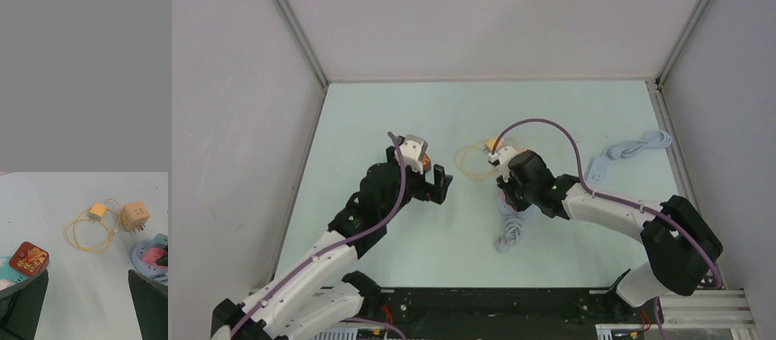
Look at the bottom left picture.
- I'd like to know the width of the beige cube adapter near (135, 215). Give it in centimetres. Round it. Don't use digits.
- Eight centimetres
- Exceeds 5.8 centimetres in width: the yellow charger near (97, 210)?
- Nope
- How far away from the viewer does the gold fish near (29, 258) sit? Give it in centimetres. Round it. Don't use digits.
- Twenty-five centimetres
